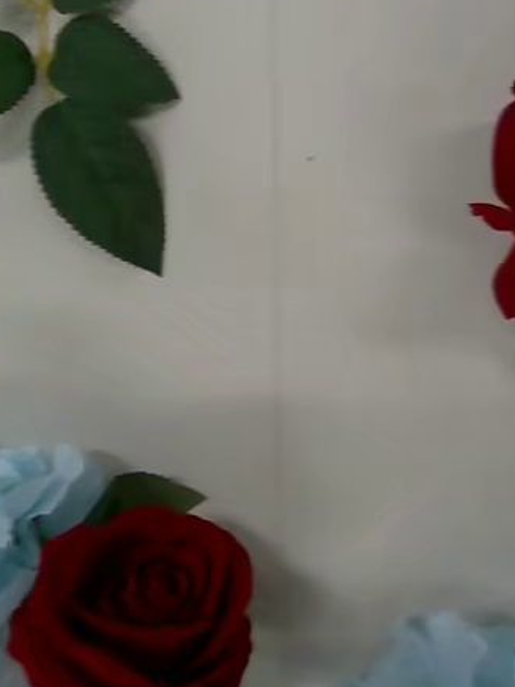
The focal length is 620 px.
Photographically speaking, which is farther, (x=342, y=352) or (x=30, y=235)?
(x=30, y=235)

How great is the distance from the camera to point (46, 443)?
0.892 ft

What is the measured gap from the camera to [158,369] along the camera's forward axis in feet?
0.808

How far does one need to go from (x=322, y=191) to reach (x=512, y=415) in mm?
96

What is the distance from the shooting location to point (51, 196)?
0.235 metres

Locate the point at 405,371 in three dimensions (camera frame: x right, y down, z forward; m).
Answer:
(0.049, 0.009, 0.209)

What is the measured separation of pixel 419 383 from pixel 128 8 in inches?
6.81

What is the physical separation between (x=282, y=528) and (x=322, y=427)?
4.4 centimetres

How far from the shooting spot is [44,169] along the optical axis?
23.4 cm

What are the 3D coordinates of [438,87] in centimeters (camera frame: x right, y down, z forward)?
(5.5, -7.8, 19.7)

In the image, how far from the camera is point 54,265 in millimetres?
261

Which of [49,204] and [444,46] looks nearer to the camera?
[444,46]

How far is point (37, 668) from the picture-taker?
182mm

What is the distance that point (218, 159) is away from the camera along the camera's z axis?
228 mm

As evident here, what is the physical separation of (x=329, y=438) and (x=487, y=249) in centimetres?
8.1

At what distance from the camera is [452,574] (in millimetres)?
209

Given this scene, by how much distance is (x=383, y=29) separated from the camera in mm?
202

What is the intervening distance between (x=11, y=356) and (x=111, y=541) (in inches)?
4.39

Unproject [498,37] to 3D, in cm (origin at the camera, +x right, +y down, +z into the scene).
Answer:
(7.0, -8.9, 19.0)

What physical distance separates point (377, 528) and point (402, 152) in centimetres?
12.7

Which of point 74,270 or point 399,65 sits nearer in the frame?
point 399,65
